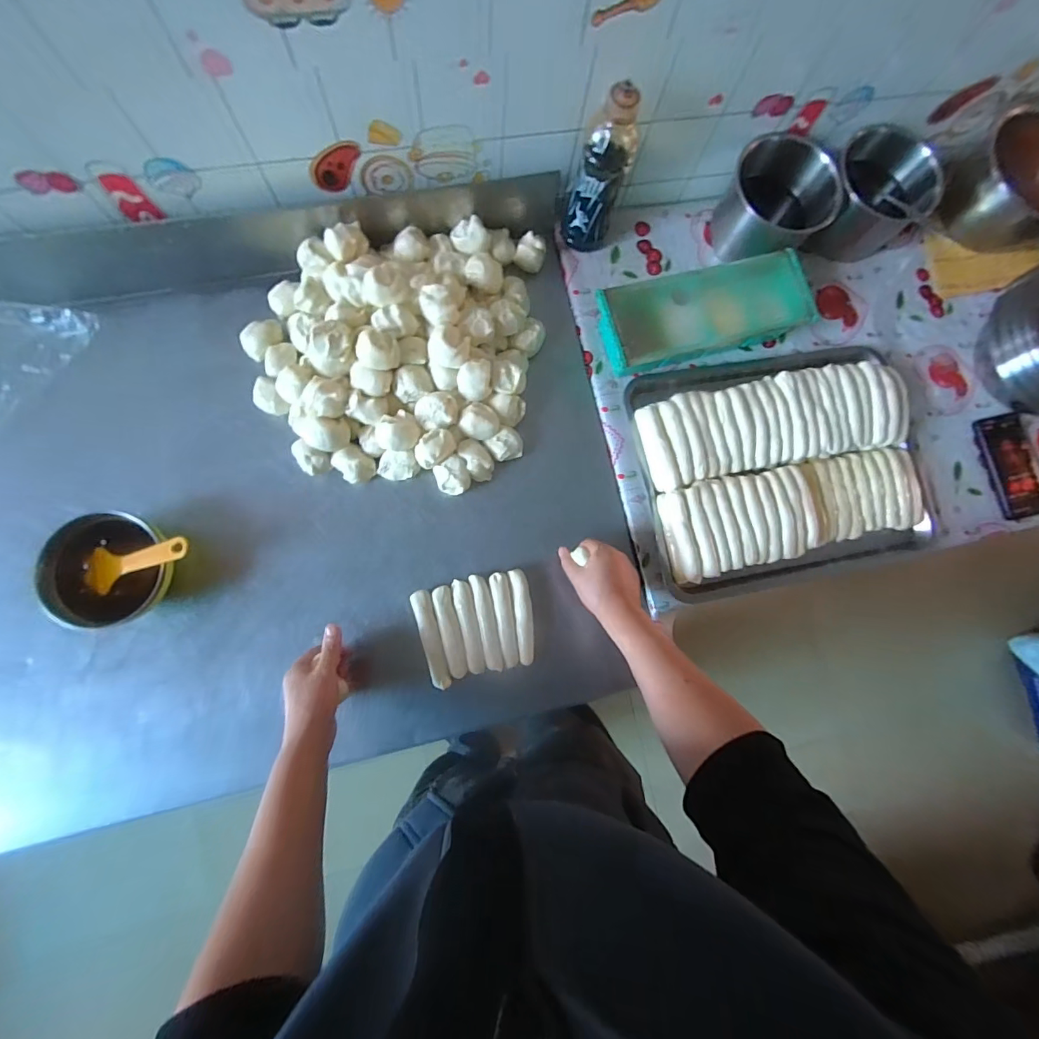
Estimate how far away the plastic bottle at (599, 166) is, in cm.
64.2
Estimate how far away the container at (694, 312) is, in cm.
70.2
